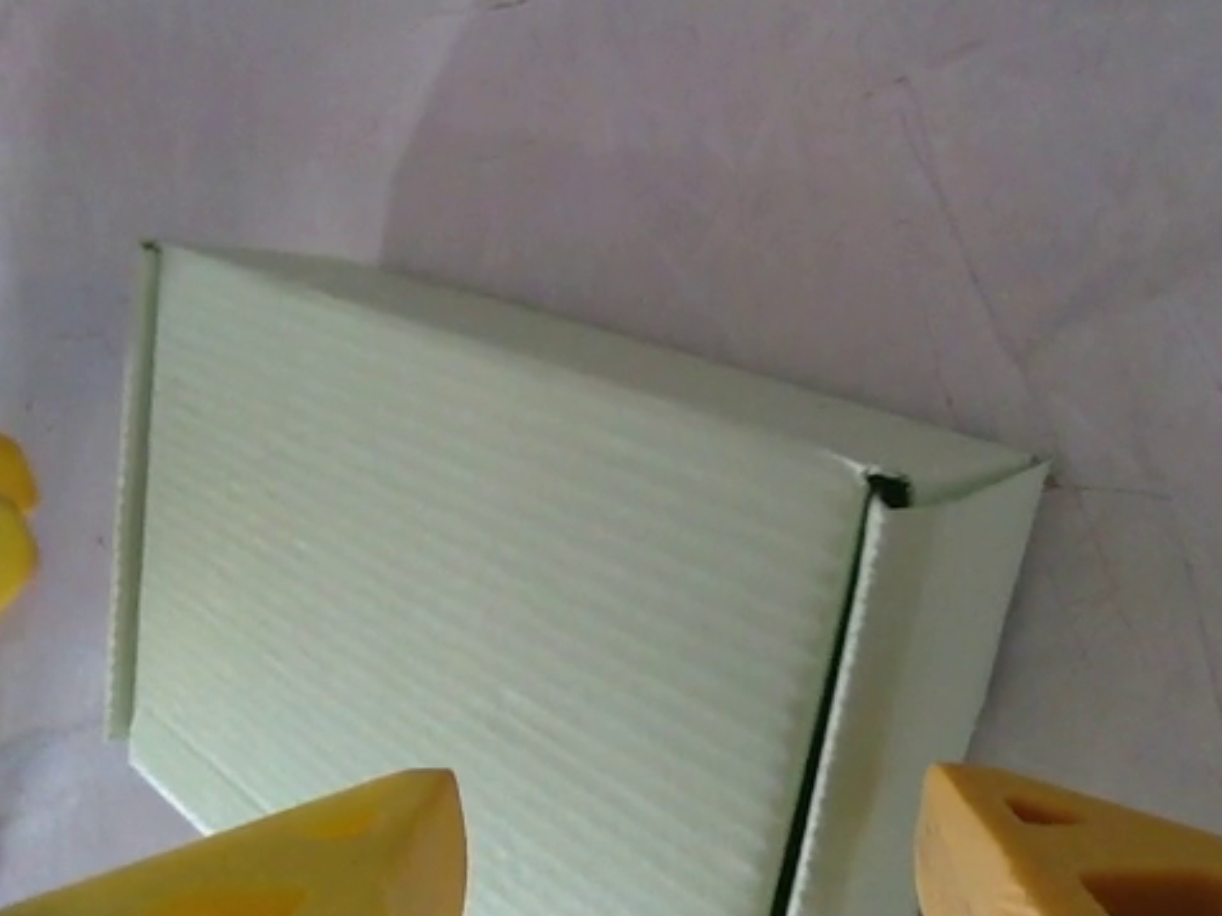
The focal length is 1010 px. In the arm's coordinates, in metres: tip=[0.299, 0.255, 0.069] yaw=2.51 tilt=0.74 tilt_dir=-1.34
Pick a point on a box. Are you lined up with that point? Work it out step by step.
Box: pixel (669, 595)
Going straight down, the gripper lands at: (749, 788)
Gap right in the image ≈ -0.009 m
Gap up in the image ≈ 0.019 m
Image right, in the arm's axes = (cos(yaw), sin(yaw)) = (cos(2.51), sin(2.51)) = (-0.807, 0.590)
Image up, in the arm's axes = (-sin(yaw), cos(yaw)) = (-0.590, -0.807)
Move = gap right · image right + gap up · image up = -0.009 · (-0.807, 0.590) + 0.019 · (-0.590, -0.807) = (-0.004, -0.021) m
Target = tip + move = (0.299, 0.255) + (-0.004, -0.021) = (0.295, 0.234) m
Distance to move = √((-0.004)² + (-0.021)²) = 0.021 m
Lined up (within 0.02 m)? 0.021 ≥ 0.02, so no
